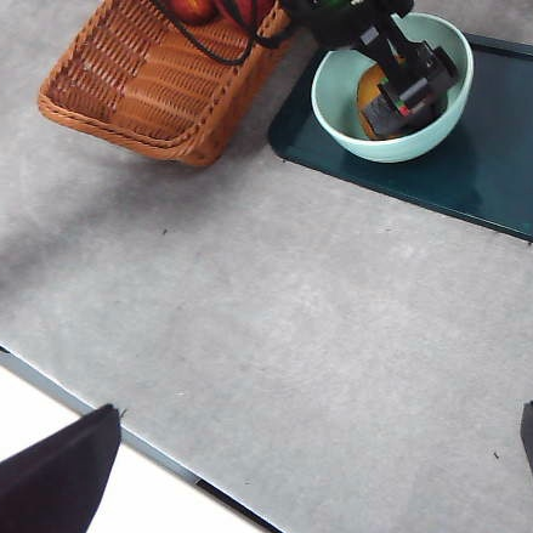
What is the separation between the fingertips and the teal bowl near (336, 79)?
Estimated at 365 millimeters.
